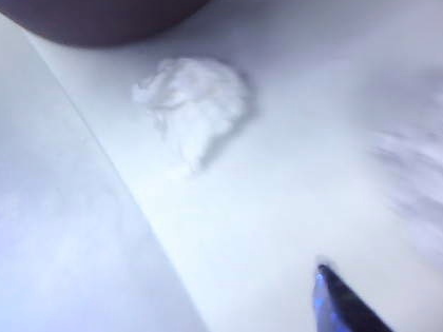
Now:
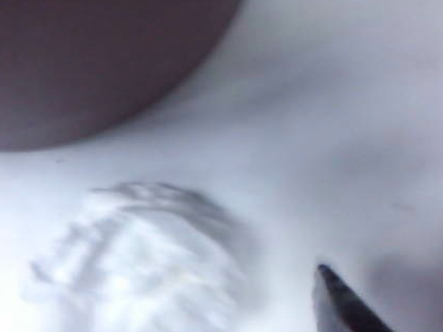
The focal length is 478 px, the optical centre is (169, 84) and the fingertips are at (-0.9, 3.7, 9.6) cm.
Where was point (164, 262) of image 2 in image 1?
[206, 82]
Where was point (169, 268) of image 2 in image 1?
[209, 86]
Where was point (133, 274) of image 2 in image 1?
[189, 89]
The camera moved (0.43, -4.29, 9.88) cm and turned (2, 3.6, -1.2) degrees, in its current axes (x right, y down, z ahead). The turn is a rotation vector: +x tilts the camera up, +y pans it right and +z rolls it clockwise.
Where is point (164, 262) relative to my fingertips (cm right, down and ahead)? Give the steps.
In image 1: (206, 82)
Lens distortion: small
With the camera's turn undone = (206, 82) rotated by (-2, -3.6, 1.2) degrees = (176, 99)
Disparity in y = 99 - 262 = -163 px
Pixels from centre = 99 - 84 = 15 px
Depth = (focal length * move down - pixels from centre * move ahead) / disparity = (478 * (-4.29) - 15 * 9.88) / (-163) = (-2050.62 - 148.2) / (-163) = -2198.82 / (-163) = 13.5 cm
Right of the camera = (x - centre x) * depth / focal length = (164 - 169) * 13.5 / 478 = -0.1 cm
Down from the camera = (y - centre y) * depth / focal length = (262 - 84) * 13.5 / 478 = 5.0 cm
Offset = (right, down, depth) - fingertips = (-0.1, 5.0, 13.5) - (-0.9, 3.7, 9.6) = (0.8, 1.3, 3.9) cm
Would the fingertips close on that exact spot? no
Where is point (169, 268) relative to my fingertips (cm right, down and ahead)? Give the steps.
In image 1: (209, 86)
Lens distortion: small
With the camera's turn undone = (209, 86) rotated by (-2, -3.6, 1.2) degrees = (179, 103)
Disparity in y = 103 - 268 = -165 px
Pixels from centre = 103 - 84 = 19 px
Depth = (focal length * move down - pixels from centre * move ahead) / disparity = (478 * (-4.29) - 19 * 9.88) / (-165) = (-2050.62 - 187.72) / (-165) = -2238.34 / (-165) = 13.6 cm
Right of the camera = (x - centre x) * depth / focal length = (169 - 169) * 13.6 / 478 = 0.0 cm
Down from the camera = (y - centre y) * depth / focal length = (268 - 84) * 13.6 / 478 = 5.2 cm
Offset = (right, down, depth) - fingertips = (0.0, 5.2, 13.6) - (-0.9, 3.7, 9.6) = (0.9, 1.5, 4.0) cm
Would the fingertips close on that exact spot? no
